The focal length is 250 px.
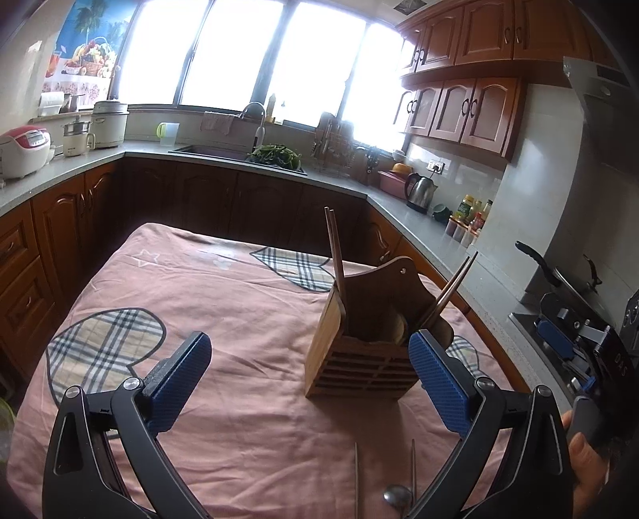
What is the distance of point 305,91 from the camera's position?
161.2cm

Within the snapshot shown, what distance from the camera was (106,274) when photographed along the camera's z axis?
329 millimetres

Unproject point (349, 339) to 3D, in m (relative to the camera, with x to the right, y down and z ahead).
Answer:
(0.040, 0.074, 0.228)

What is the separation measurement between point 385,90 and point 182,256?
2074mm

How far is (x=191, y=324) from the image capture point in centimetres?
31.8

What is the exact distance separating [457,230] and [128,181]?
1.790m

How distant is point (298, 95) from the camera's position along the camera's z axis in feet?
5.316

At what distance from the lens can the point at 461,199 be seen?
4.106 feet

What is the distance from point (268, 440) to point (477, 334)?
1.733 ft

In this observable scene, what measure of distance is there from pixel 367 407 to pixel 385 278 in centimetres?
17.5

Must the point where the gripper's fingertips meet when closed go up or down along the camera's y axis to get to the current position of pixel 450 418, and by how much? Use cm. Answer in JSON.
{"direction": "down", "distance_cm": 2.2}

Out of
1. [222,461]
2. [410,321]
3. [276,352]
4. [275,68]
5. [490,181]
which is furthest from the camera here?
[275,68]

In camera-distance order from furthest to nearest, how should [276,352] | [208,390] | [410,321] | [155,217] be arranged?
[155,217]
[276,352]
[410,321]
[208,390]

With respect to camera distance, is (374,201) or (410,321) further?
(374,201)

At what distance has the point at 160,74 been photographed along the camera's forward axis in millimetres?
1309

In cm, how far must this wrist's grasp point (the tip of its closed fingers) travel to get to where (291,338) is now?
24.0

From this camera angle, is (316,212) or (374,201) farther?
(316,212)

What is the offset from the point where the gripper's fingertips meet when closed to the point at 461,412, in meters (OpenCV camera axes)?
(0.052, 0.016, -0.071)

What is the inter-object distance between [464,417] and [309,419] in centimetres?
23.9

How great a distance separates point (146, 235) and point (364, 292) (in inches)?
18.58

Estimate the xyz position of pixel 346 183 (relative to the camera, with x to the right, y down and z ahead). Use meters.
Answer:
(0.240, -0.476, 1.440)

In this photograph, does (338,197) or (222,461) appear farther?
(338,197)

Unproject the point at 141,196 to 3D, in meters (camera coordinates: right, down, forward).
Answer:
(-0.945, -0.375, 1.140)

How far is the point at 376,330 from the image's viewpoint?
284mm

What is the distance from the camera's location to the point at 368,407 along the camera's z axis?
27.9 cm

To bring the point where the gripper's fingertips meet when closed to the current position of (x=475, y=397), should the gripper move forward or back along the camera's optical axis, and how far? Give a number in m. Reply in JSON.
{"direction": "back", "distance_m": 0.072}

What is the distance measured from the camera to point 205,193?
120.9 cm
